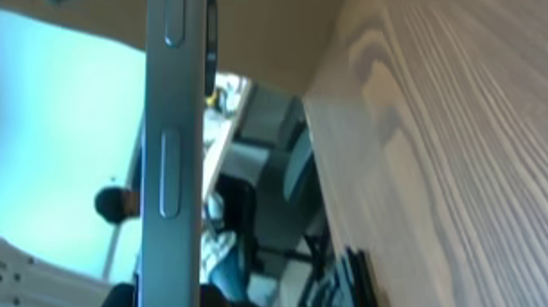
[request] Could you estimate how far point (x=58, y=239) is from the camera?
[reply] Roughly 120.3 in.
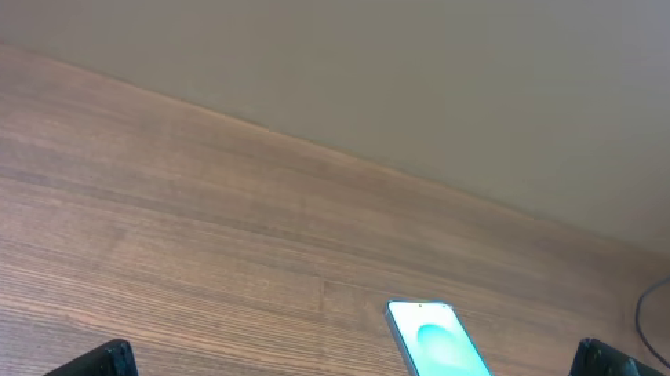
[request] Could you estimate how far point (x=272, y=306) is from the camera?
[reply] Roughly 13.4 in.
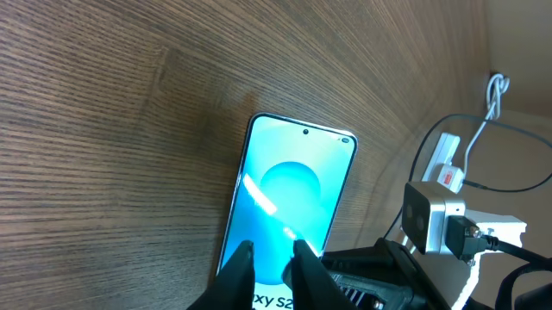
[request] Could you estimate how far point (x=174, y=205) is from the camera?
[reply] Roughly 6.4 in.
